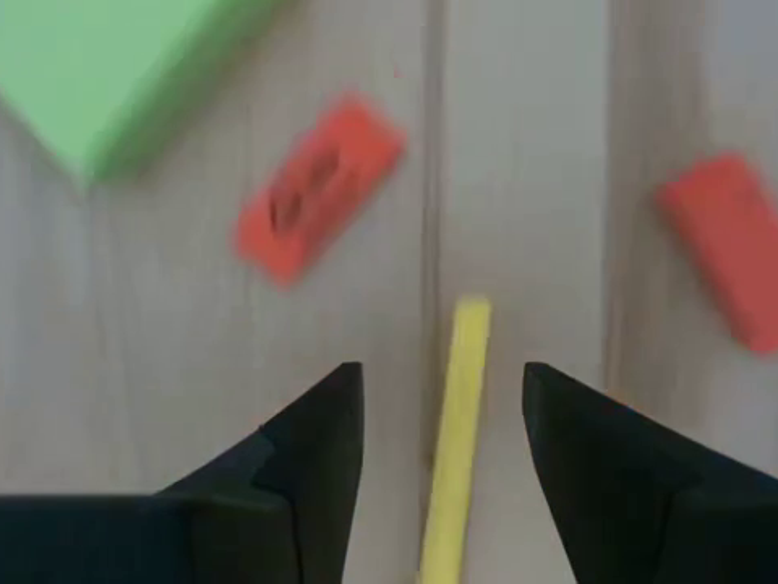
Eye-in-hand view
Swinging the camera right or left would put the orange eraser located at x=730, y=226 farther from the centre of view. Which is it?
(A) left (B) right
A
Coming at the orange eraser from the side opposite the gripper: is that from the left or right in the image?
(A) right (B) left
A
